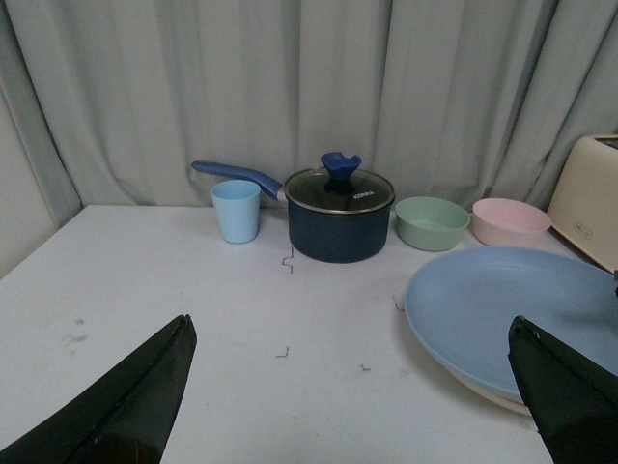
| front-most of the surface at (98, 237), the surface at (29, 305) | the surface at (29, 305) |
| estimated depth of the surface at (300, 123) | 23.9 inches |
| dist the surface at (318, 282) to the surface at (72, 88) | 18.3 inches |
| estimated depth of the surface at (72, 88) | 22.4 inches |
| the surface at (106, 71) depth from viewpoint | 22.4 inches |
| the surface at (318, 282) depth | 21.1 inches |
